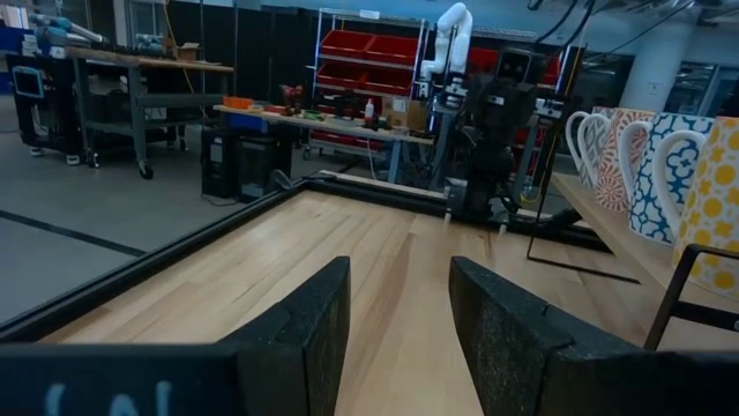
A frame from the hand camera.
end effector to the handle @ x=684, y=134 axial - 184 millimetres.
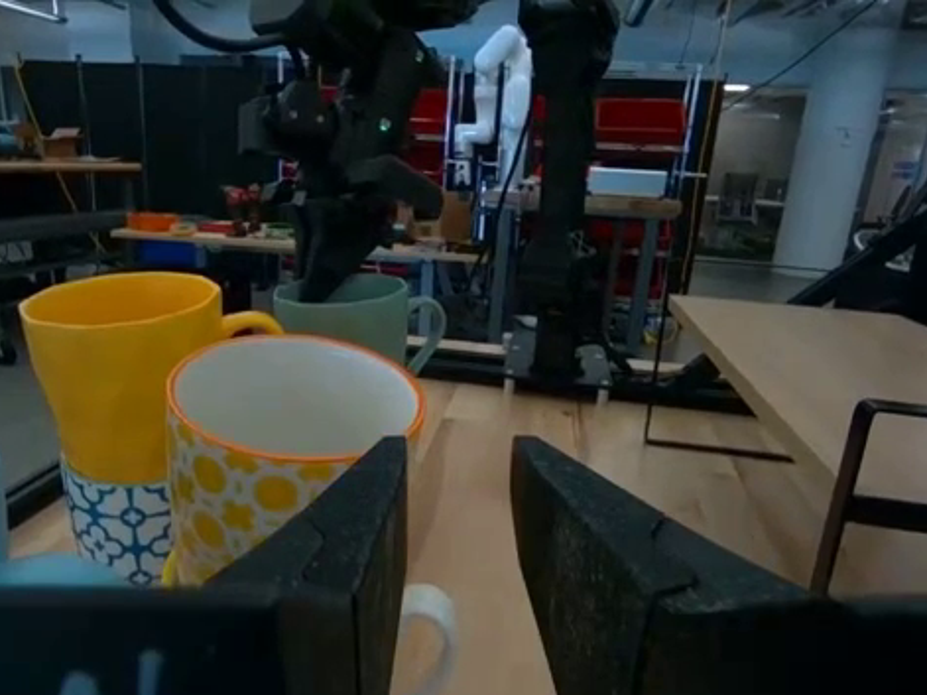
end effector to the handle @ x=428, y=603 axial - 100 millimetres.
